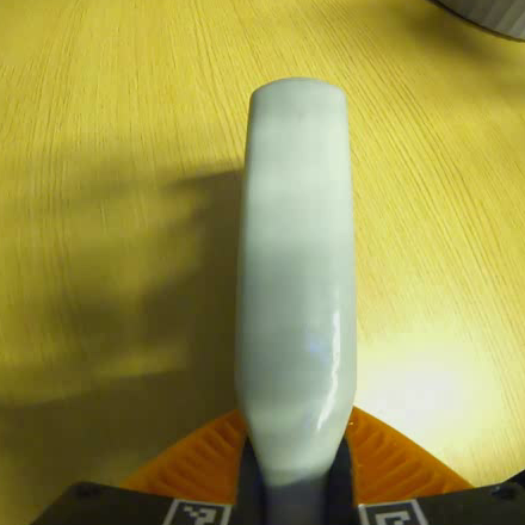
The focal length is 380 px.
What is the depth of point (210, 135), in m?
0.22
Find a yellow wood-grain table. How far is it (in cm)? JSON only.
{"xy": [66, 193], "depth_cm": 19.9}
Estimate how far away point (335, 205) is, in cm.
11.5
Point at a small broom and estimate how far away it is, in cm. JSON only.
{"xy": [296, 264], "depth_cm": 10.8}
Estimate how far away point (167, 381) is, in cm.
17.8
